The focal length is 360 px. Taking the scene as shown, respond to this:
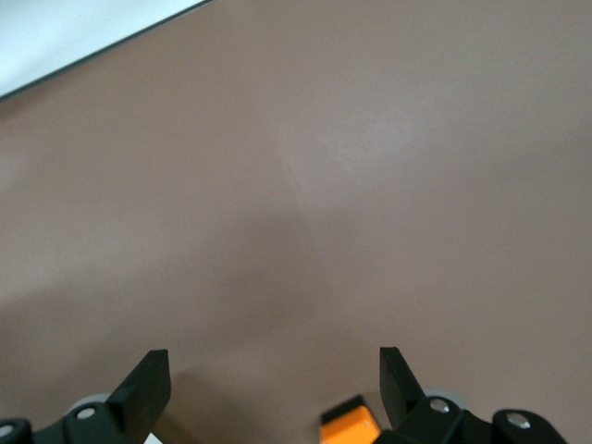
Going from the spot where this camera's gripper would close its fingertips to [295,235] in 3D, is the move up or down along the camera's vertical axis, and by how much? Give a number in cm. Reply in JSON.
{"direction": "up", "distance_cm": 4.3}

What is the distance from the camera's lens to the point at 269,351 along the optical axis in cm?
52.9

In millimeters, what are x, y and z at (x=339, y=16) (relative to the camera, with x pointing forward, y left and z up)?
(471, -55, 275)

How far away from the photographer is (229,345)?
53.0 centimetres

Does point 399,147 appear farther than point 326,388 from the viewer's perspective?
No

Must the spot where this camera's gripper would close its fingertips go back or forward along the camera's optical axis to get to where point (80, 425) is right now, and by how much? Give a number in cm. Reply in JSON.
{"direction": "back", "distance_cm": 6.6}

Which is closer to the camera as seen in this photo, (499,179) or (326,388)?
(499,179)

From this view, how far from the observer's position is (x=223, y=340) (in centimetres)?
53.0

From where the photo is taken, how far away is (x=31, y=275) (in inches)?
20.90

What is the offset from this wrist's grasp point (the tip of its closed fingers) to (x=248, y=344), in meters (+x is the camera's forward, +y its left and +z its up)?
(0.365, 0.063, -0.120)

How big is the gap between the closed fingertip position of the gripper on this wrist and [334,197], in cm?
35.4

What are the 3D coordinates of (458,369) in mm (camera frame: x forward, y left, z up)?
(520, -234, -214)

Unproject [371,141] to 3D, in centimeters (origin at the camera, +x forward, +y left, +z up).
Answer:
(48.9, -10.0, 11.1)

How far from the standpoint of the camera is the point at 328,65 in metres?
0.479

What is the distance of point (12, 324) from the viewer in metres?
0.540

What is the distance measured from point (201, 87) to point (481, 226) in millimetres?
432

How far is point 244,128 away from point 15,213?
1.190 feet

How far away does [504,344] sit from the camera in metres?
0.513

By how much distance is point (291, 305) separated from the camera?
520mm

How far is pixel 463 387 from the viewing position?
20.59 inches

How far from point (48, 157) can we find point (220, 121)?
0.841 ft

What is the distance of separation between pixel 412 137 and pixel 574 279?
306 millimetres

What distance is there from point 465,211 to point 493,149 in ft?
0.299

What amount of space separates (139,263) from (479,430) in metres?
0.509

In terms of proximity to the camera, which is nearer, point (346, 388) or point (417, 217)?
point (417, 217)
